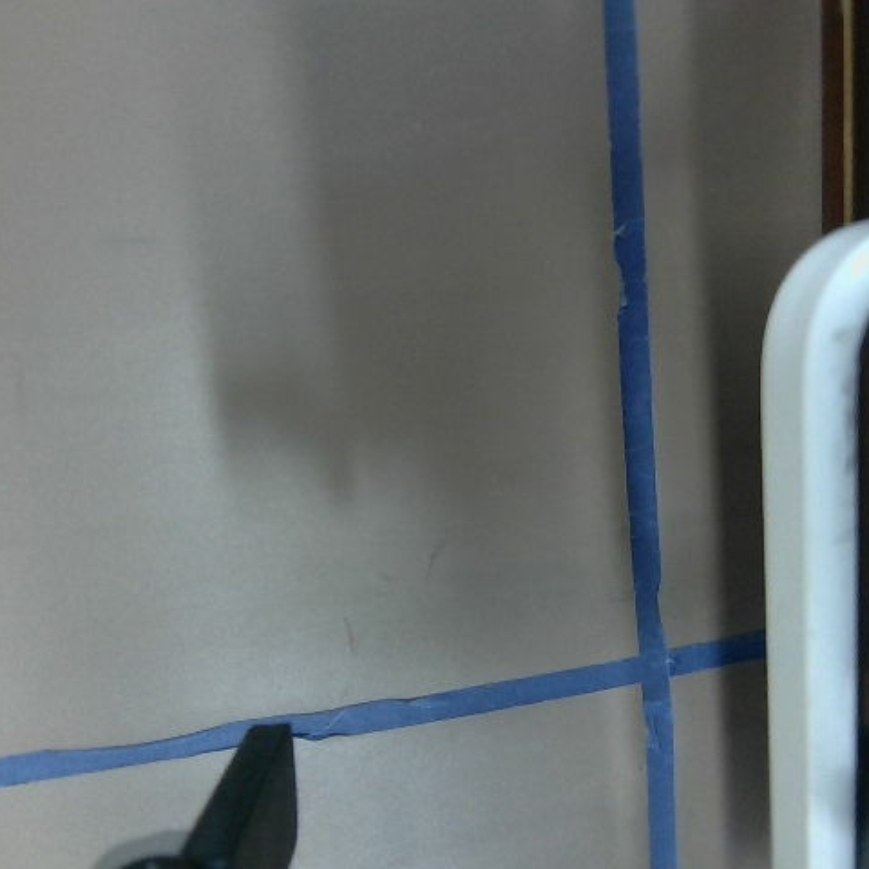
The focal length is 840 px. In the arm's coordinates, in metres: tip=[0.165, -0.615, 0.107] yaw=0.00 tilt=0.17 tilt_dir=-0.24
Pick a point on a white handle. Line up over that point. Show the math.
White handle: at (830, 294)
Going straight down, the gripper lands at: (461, 565)
Gap right in the picture ≈ 0.047 m
Gap up in the picture ≈ 0.082 m
Picture right, in the arm's axes = (cos(yaw), sin(yaw)) = (cos(0.00), sin(0.00)) = (1.000, 0.000)
Picture up, in the arm's axes = (-sin(yaw), cos(yaw)) = (0.000, 1.000)
Move = gap right × picture right + gap up × picture up = 0.047 × (1.000, 0.000) + 0.082 × (0.000, 1.000) = (0.047, 0.082) m
Goal = tip + move = (0.165, -0.615) + (0.047, 0.082) = (0.212, -0.533) m
Length of the move = √(0.047² + 0.082²) = 0.095 m
Lined up before the move (within 0.02 m)? 0.095 ≥ 0.02, so no
